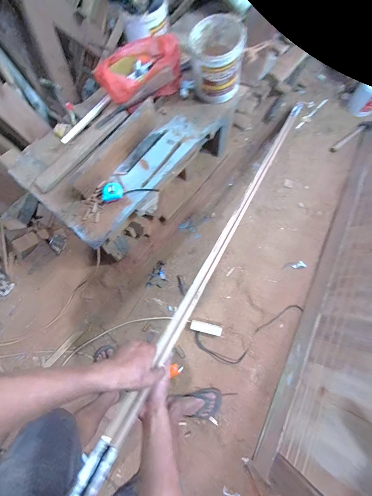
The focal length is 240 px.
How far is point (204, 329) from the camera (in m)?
1.176
